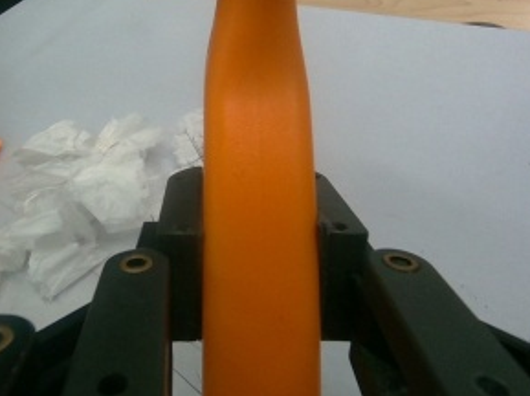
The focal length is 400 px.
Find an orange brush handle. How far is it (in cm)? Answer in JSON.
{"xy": [261, 290], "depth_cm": 7.6}
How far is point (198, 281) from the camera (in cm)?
8.0
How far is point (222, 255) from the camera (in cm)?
7.8
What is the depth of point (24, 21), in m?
0.489
